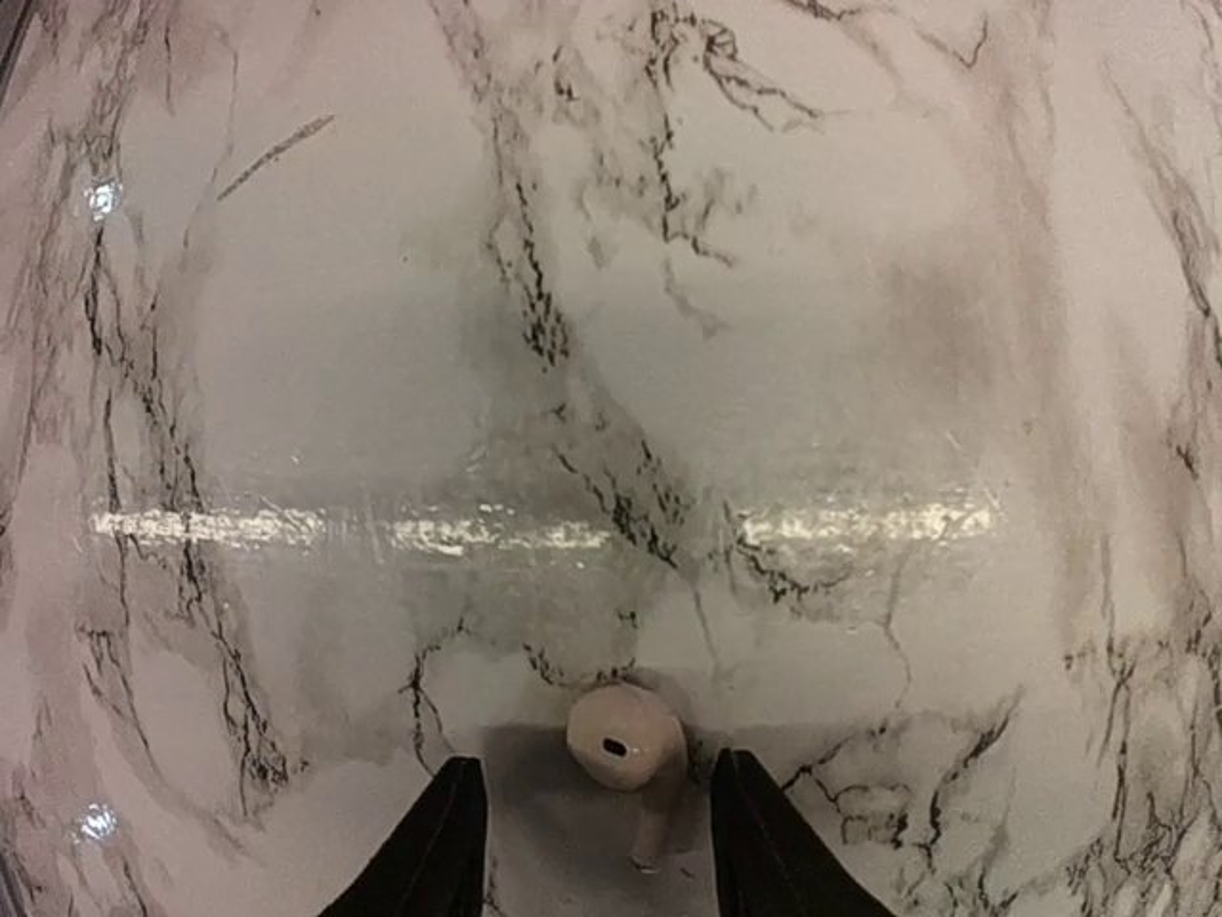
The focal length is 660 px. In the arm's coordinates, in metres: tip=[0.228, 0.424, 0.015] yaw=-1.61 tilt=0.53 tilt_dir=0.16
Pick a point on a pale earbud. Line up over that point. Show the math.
Pale earbud: at (625, 736)
Going straight down, the gripper lands at: (602, 788)
Gap right in the picture ≈ 0.004 m
Gap up in the picture ≈ 0.010 m
Picture right, in the arm's axes = (cos(yaw), sin(yaw)) = (cos(-1.61), sin(-1.61)) = (-0.039, -0.999)
Picture up, in the arm's axes = (-sin(yaw), cos(yaw)) = (0.999, -0.039)
Move = gap right × picture right + gap up × picture up = 0.004 × (-0.039, -0.999) + 0.010 × (0.999, -0.039) = (0.010, -0.004) m
New position = tip + move = (0.228, 0.424) + (0.010, -0.004) = (0.238, 0.420) m
Distance to move = √(0.010² + (-0.004)²) = 0.011 m
Already lined up (within 0.02 m)? 0.011 < 0.02, so yes
